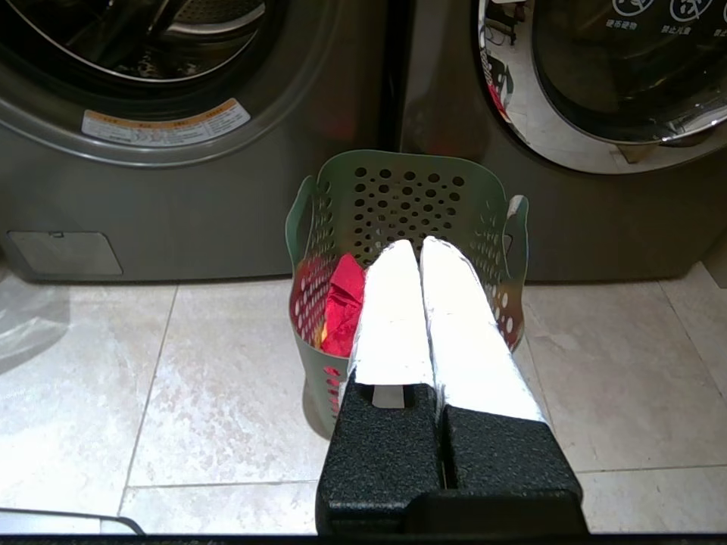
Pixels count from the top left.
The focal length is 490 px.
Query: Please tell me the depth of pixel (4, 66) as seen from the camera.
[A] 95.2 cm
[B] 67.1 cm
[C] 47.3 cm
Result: B
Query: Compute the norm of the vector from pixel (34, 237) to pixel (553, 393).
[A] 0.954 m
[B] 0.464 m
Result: A
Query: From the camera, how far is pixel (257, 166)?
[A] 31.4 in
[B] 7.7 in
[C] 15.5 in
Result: A
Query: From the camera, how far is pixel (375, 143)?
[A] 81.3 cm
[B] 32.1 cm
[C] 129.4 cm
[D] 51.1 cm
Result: A
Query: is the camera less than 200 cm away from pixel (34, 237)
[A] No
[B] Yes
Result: B
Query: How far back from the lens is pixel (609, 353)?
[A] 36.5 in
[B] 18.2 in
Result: A
